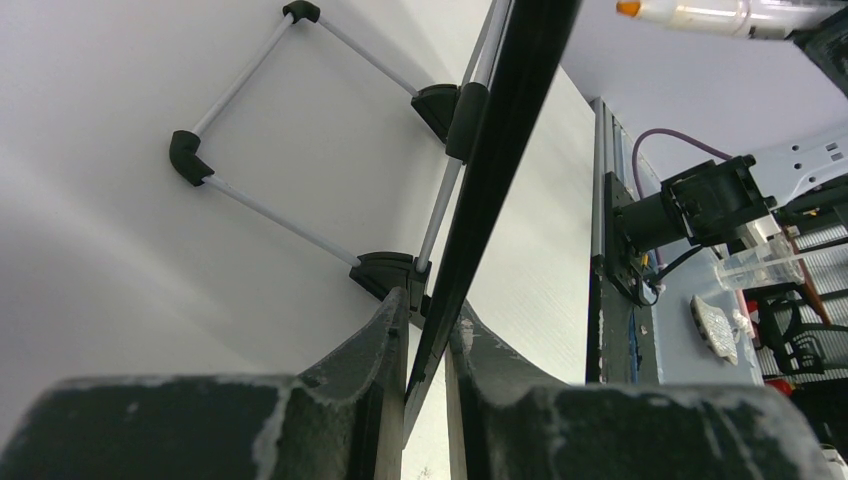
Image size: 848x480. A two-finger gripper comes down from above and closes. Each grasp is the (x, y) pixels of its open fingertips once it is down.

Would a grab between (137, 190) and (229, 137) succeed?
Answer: Yes

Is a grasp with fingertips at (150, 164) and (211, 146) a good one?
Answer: Yes

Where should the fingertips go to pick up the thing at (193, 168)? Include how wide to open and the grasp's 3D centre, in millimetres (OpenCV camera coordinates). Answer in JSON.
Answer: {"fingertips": [[126, 177], [232, 142]], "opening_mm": 52, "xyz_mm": [-112, -38, 194]}

